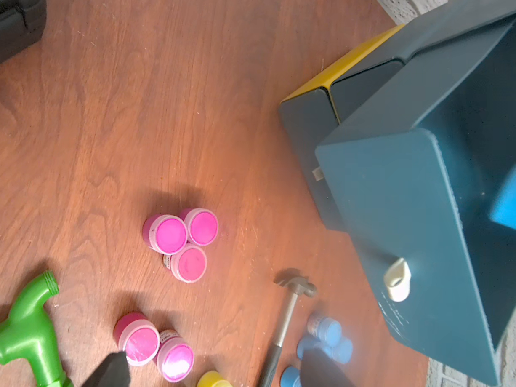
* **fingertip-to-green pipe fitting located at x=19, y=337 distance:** 0.187 m.
